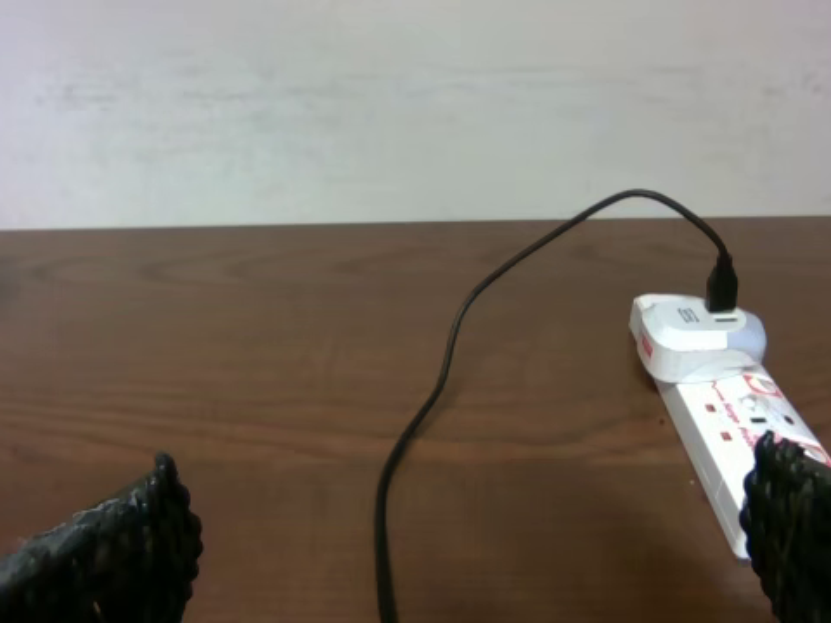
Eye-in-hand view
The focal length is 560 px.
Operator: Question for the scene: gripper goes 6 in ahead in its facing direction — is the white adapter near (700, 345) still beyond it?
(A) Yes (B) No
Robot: A
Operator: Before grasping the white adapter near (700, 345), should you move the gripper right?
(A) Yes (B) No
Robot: A
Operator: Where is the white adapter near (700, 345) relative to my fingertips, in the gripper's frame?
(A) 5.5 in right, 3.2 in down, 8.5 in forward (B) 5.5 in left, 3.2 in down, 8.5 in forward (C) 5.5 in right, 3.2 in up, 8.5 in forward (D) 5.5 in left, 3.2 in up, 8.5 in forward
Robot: A
